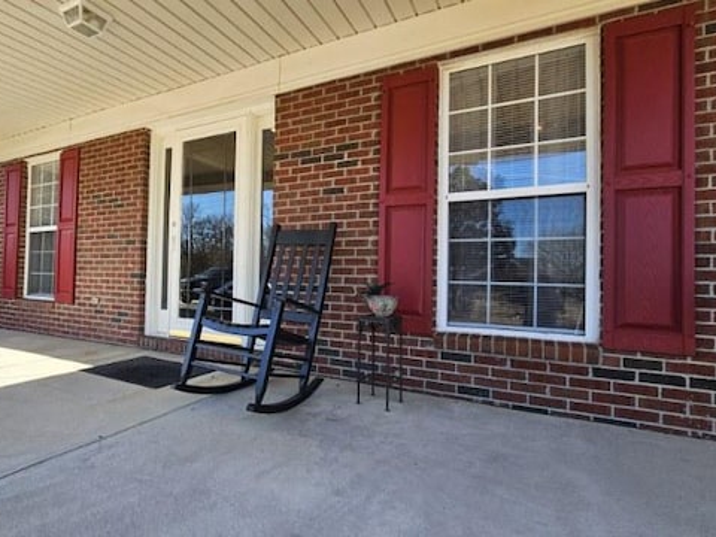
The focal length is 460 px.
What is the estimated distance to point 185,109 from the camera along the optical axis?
3.95 metres

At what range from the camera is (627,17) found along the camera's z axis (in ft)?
8.45

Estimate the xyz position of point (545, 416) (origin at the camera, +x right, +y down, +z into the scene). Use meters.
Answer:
(1.02, 0.82, 2.66)

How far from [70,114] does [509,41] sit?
4.24m

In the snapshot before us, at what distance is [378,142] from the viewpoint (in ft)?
10.3

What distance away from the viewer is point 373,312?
9.04 feet

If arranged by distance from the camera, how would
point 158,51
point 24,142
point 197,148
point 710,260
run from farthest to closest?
1. point 24,142
2. point 197,148
3. point 158,51
4. point 710,260

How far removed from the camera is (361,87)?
323 centimetres

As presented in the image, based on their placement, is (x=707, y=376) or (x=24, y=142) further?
(x=24, y=142)

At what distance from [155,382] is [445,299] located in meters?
1.99

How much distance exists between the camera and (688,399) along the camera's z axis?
2.42 metres

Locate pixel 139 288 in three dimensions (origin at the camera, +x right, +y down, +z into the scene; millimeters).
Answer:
(-2076, 192, 4188)

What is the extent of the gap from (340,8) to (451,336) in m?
2.14

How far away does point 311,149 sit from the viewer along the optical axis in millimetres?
3388

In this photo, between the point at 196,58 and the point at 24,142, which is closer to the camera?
the point at 196,58

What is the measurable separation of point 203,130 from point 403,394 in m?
2.87

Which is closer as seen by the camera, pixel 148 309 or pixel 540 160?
pixel 540 160

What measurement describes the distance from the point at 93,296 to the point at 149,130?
1775 mm

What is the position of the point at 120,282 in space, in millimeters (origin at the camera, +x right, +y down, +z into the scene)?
(-2332, 140, 4303)

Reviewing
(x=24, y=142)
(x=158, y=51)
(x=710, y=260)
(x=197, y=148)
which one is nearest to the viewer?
(x=710, y=260)

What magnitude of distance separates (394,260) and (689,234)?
1514mm

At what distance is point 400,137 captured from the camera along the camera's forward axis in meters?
3.07

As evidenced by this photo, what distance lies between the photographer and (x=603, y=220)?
2577mm
